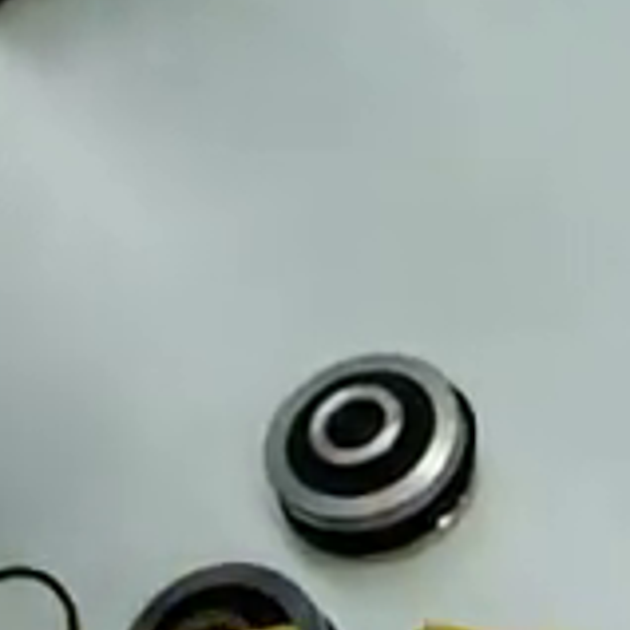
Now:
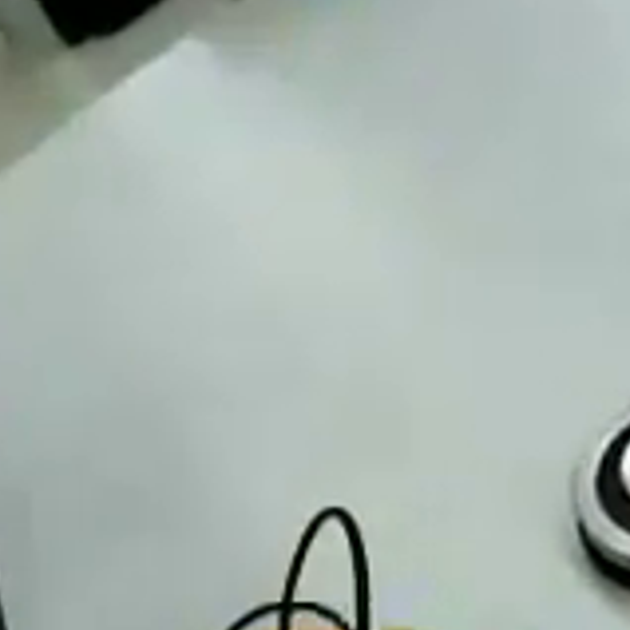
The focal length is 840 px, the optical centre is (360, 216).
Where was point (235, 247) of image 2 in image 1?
[0, 231]
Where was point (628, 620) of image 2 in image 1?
[330, 582]
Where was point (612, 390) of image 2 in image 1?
[323, 356]
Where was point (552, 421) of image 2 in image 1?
[267, 392]
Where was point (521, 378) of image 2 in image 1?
[243, 348]
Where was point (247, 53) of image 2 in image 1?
[38, 48]
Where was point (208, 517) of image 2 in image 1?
out of view
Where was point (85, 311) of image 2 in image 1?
out of view
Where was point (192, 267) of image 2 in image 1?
out of view
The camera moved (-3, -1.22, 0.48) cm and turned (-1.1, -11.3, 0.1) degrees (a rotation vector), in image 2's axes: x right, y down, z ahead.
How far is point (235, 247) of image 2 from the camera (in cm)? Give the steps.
Same point in image 1: (0, 231)
Lens distortion: too large to triangulate
Depth by eye: about 33.3 cm
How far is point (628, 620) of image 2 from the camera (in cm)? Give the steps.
Same point in image 1: (330, 582)
Lens distortion: too large to triangulate
Depth by eye: about 15.5 cm
